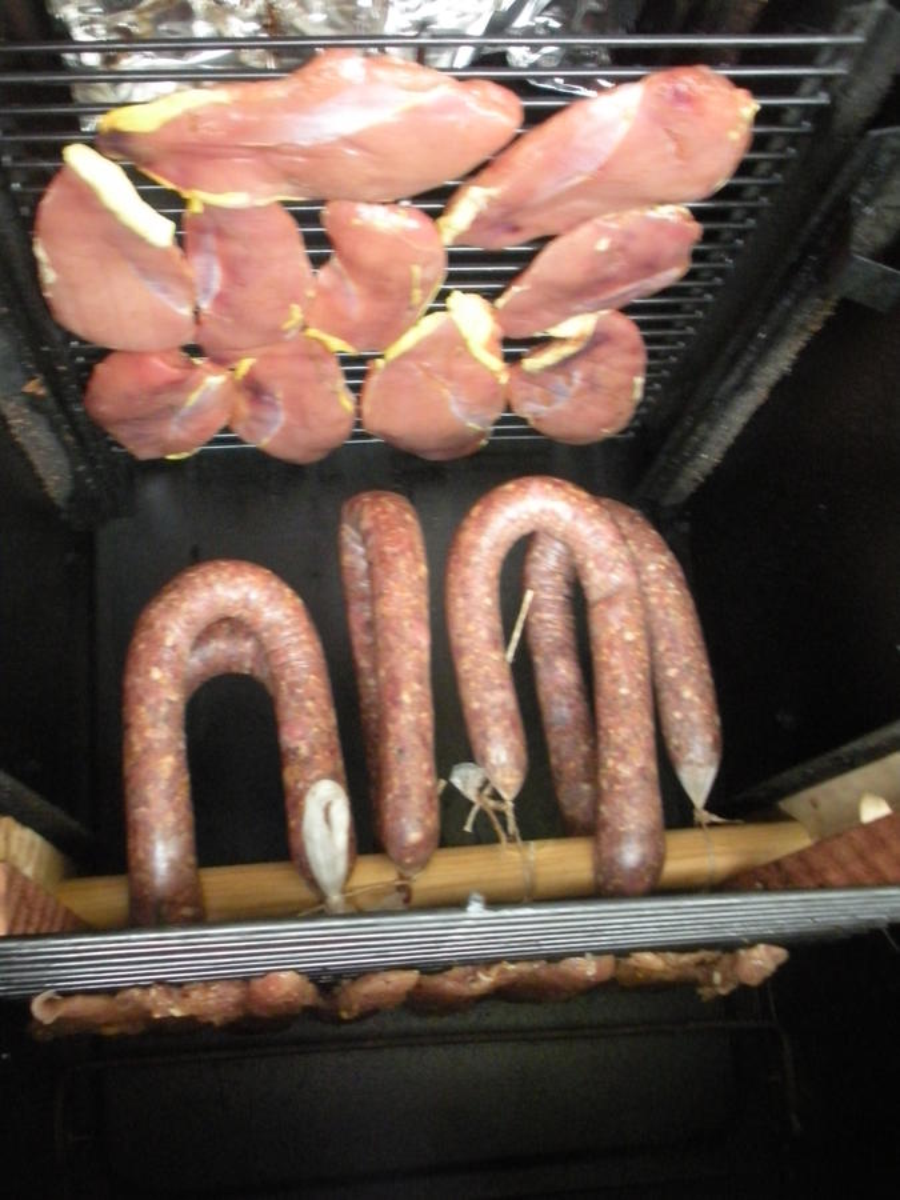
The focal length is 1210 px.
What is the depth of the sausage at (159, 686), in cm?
70.2
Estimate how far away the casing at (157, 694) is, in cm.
70.2
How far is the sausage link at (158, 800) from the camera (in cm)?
70.2
